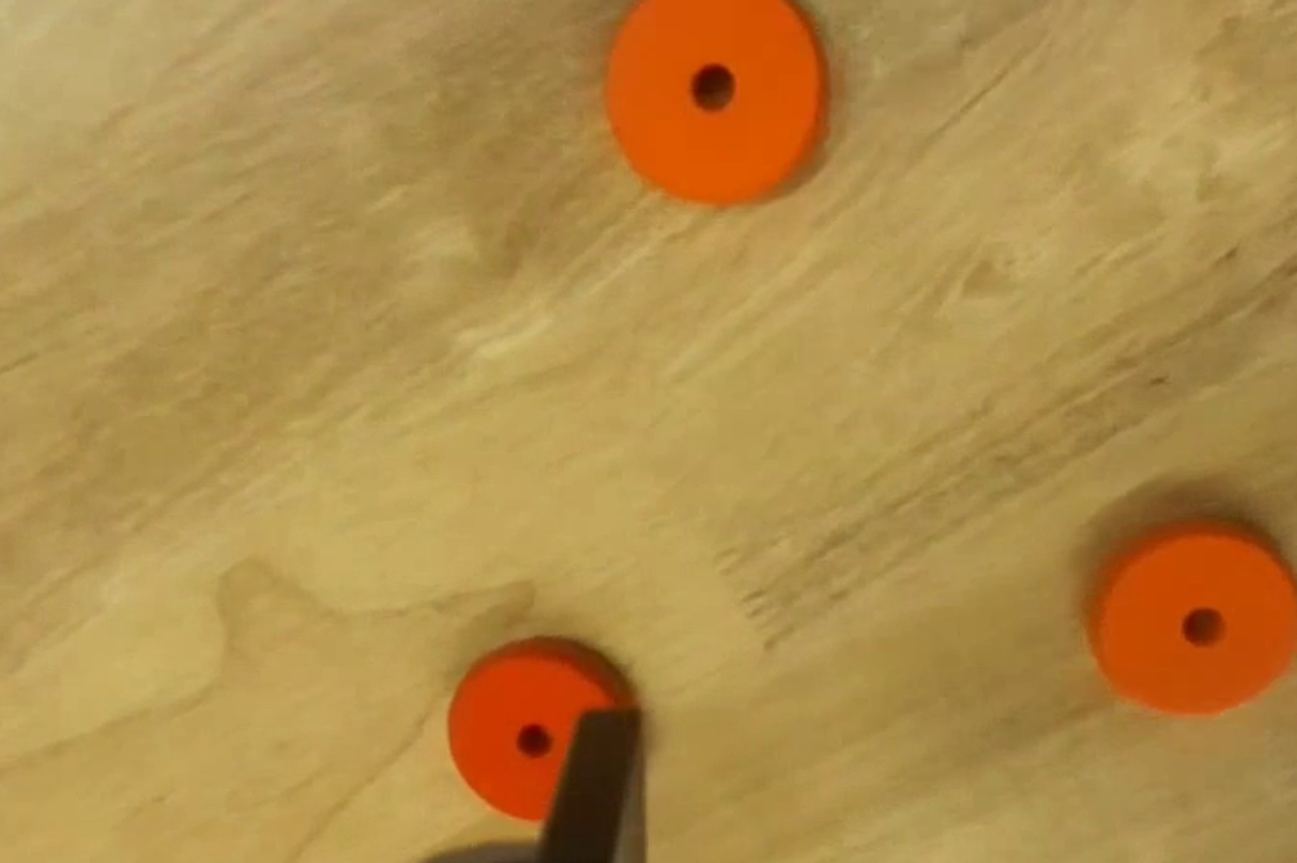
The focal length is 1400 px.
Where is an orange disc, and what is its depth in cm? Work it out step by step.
Position in the image: (717, 56)
Edge pixels: (605, 86), (826, 86)
Size in pixels = 826 - 605 = 221 px
Real size ≈ 3.6 cm
Depth = focal length · real size / size in pixels = 1400 · 3.6 / 221 = 22.8 cm
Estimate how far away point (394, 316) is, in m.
0.258
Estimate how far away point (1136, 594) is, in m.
0.251
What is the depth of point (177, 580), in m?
0.279
